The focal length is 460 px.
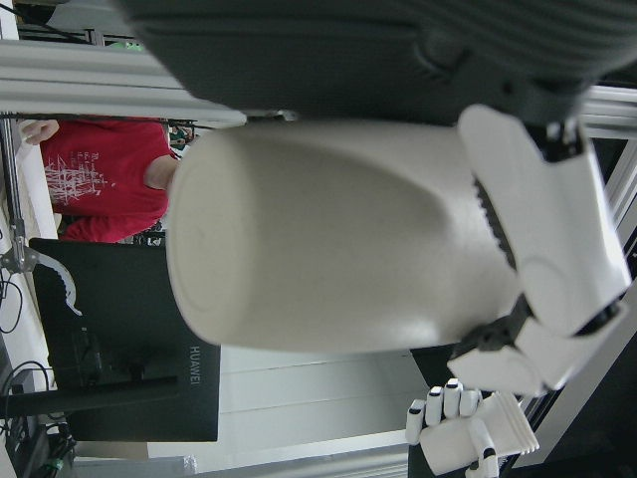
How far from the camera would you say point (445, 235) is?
10.2 centimetres

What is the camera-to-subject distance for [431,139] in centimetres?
10.5

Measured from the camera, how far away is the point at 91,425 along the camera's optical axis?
3.242 feet

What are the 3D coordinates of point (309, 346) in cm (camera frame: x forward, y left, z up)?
(10.3, 0.2, -2.4)

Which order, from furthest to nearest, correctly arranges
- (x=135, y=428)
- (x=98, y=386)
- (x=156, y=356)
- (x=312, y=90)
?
(x=135, y=428) > (x=156, y=356) > (x=98, y=386) > (x=312, y=90)

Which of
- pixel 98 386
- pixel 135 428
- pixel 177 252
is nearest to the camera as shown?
pixel 177 252

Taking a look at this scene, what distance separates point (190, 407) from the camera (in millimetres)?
1001

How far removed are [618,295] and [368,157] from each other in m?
0.055

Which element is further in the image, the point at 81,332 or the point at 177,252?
the point at 81,332

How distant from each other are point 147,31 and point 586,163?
7.7cm

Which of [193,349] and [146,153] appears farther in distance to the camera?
[146,153]

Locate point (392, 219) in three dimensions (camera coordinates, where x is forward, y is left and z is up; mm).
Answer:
(100, -16, 4)

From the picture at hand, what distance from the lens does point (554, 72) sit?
2.58 inches

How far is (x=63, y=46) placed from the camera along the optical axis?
1.393 feet

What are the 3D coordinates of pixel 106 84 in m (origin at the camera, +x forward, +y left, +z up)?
(0.437, 0.204, 0.146)

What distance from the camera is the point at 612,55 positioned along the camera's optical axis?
64 mm

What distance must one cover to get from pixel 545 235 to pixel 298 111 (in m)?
0.056

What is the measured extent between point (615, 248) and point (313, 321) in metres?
0.060

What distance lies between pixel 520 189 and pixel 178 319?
851mm

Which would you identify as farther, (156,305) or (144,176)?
(144,176)

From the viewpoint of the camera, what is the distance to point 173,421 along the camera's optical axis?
1.018 meters

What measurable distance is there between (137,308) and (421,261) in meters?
0.823

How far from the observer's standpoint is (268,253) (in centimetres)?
9.4
